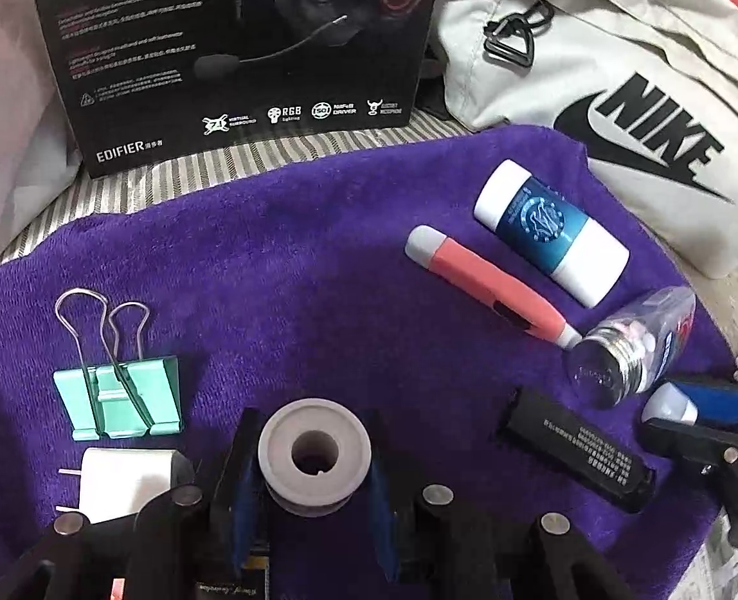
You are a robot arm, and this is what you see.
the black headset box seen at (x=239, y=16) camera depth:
0.148 m
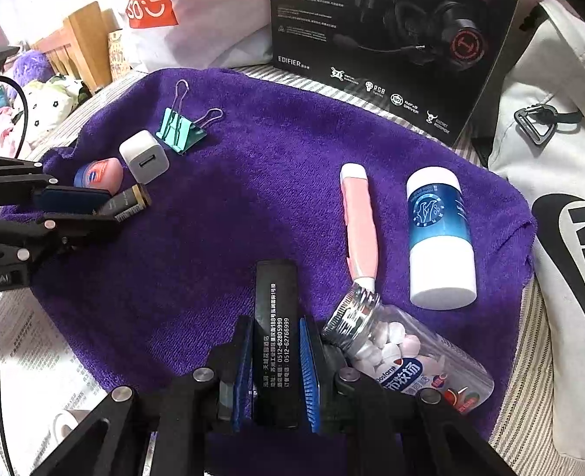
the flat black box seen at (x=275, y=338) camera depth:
0.111 m
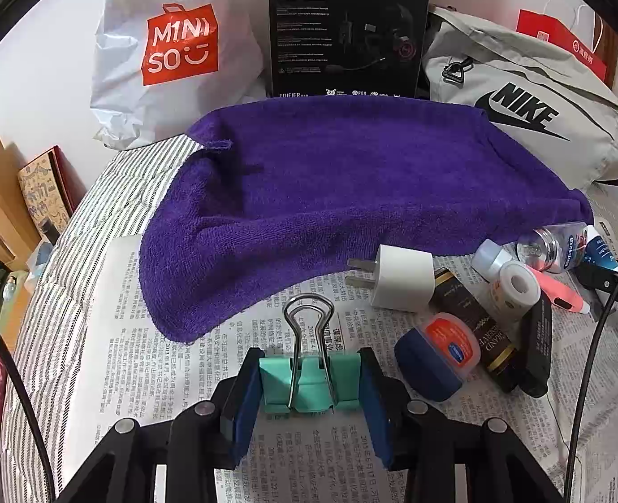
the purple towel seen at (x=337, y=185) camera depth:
0.203 m
